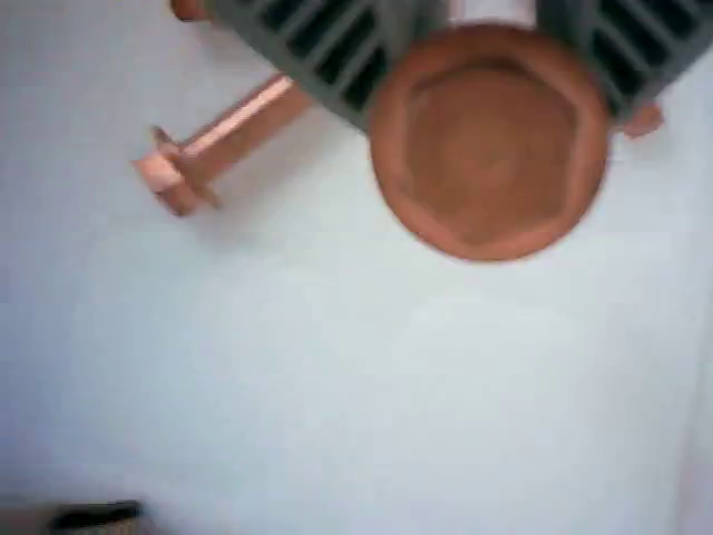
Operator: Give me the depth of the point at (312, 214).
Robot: 9.1 inches or so.
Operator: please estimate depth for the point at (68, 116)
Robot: Close to 9.1 inches.
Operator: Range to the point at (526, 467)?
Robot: I'd say 9.7 inches.
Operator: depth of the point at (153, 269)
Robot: It's about 9.2 inches away.
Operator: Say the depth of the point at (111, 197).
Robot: Its depth is about 9.2 inches.
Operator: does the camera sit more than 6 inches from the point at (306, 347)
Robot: yes
